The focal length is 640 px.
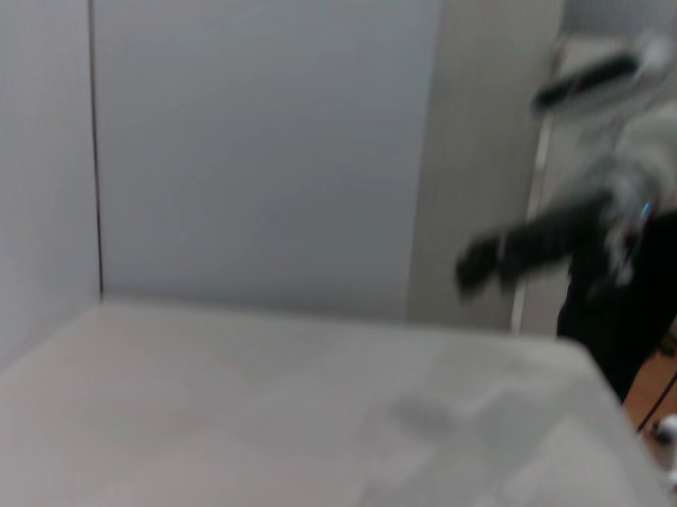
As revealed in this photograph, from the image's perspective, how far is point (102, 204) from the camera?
794 millimetres

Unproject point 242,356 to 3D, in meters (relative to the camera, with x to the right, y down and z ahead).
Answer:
(-0.094, 0.107, 0.685)

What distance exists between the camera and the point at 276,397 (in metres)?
0.618

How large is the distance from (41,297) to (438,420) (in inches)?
17.20

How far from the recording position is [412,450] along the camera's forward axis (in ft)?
1.842

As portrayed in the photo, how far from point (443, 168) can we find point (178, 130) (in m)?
1.007

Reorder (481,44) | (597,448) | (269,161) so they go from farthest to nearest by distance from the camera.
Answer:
(481,44), (269,161), (597,448)

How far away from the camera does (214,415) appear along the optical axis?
1.912 feet

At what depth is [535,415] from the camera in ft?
2.049

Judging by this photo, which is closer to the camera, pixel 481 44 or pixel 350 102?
pixel 350 102

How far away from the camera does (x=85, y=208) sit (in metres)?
0.776

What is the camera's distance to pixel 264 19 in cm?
74.2

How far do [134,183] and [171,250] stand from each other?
0.094 metres

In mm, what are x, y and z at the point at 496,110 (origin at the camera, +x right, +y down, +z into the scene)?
(424, -376, 1663)

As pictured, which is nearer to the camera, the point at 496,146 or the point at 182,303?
the point at 182,303

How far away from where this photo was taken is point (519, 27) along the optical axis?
1.619 meters

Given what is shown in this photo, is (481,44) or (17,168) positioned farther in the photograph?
(481,44)

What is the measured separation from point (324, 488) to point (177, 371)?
21.4 cm

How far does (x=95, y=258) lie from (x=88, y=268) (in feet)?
0.069

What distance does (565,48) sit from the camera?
1648mm

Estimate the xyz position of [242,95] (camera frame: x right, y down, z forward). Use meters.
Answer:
(-0.105, -0.191, 0.765)

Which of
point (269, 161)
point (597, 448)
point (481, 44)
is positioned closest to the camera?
point (597, 448)

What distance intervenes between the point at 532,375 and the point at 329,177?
0.329 meters
